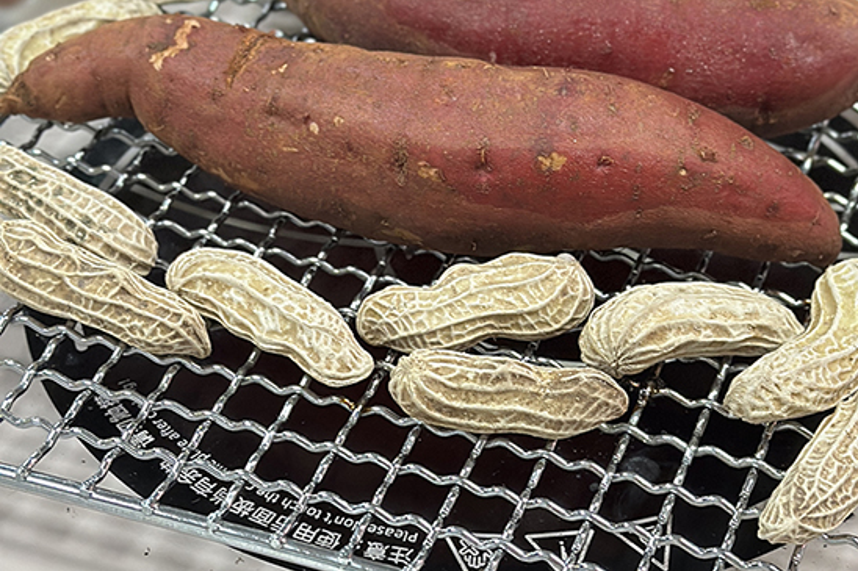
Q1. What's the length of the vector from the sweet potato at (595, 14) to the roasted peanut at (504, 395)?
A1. 3.8 inches

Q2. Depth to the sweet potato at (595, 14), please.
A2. 16.0 inches

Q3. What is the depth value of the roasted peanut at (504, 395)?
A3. 14.0 inches

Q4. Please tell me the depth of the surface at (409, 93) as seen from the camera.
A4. 15.2 inches

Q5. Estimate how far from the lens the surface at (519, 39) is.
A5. 16.1 inches

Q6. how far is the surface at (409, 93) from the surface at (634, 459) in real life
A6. 3.6 inches

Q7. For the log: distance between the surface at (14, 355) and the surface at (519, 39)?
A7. 4.9 inches

